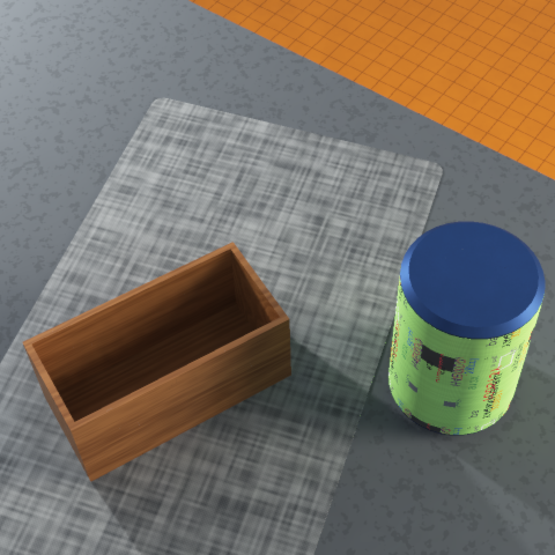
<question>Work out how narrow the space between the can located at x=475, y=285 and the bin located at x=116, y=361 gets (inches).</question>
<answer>2.3</answer>
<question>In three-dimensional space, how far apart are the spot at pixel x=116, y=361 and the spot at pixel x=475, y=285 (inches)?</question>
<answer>8.8</answer>
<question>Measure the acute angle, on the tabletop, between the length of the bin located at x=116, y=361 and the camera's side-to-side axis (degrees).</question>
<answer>31</answer>
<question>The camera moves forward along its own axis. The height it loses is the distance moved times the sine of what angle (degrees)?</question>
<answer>54</answer>
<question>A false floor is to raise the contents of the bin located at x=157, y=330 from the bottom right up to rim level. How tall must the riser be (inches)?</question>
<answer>2.2</answer>
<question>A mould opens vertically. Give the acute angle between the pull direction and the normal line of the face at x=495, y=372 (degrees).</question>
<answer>90</answer>
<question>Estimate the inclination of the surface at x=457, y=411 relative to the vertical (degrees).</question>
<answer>0</answer>
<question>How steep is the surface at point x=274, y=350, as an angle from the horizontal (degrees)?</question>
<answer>90</answer>
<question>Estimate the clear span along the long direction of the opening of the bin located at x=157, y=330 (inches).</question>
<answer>4.8</answer>
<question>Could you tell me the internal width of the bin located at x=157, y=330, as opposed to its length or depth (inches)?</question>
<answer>2.2</answer>
